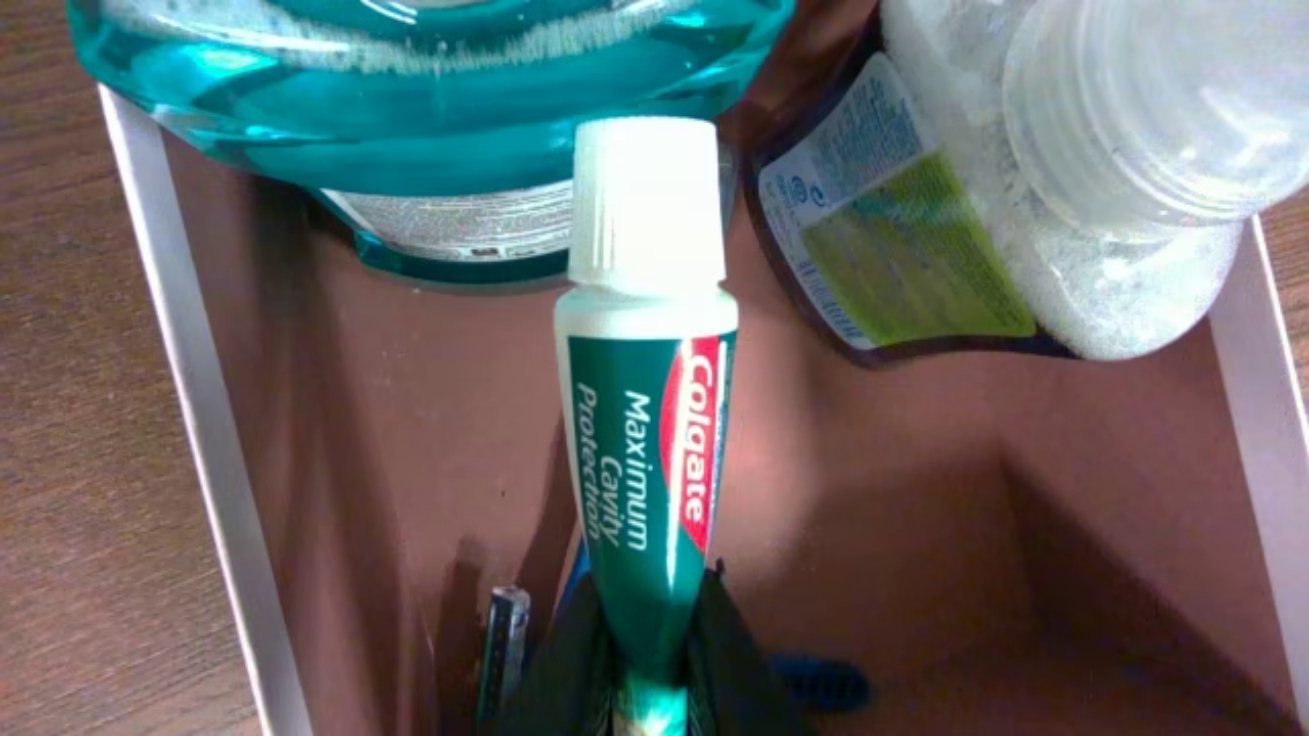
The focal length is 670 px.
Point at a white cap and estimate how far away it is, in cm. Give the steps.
Position in the image: (647, 217)
Opposite edges: (647, 117), (647, 291)
Span in the image = 291 − 117 = 174 px
Physical span ≈ 1.8 cm
Depth = focal length × physical span / span in the image = 670 × 1.8 / 174 = 6.9 cm
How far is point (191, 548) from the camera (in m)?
0.182
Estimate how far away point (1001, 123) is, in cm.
10.4
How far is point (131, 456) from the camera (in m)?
0.180
